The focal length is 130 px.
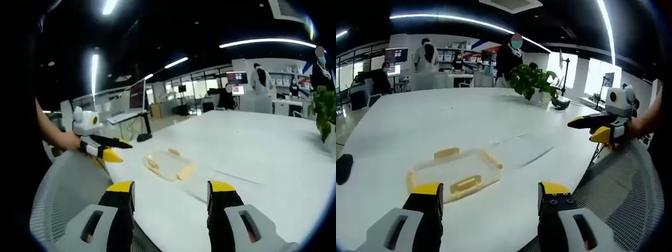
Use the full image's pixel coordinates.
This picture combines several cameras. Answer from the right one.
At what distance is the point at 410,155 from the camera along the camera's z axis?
23.9cm

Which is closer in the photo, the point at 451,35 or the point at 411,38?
the point at 411,38

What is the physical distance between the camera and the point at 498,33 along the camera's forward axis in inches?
178.58

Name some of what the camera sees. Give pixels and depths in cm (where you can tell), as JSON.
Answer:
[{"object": "white table", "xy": [429, 124], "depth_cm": 39.6}, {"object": "clear plastic container", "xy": [456, 172]}, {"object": "potted plant", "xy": [534, 81], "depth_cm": 79.8}]

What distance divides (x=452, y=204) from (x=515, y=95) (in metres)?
1.04

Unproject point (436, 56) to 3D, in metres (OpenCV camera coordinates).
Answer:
(-1.377, -1.447, 2.035)

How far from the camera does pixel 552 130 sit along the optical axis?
0.53 meters

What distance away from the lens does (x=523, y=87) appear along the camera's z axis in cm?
87.0

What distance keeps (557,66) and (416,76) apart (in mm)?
5842

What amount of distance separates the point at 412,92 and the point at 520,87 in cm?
90.4

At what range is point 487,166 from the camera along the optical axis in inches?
10.60

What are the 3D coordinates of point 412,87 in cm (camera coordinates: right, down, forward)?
(-102.5, -43.2, 109.7)

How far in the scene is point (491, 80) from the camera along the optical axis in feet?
9.70

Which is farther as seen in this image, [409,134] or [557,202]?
[409,134]

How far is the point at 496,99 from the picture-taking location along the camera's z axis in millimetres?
864

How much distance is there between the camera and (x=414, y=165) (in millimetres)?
216

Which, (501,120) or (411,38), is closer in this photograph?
(501,120)

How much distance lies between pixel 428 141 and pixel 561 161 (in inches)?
15.25
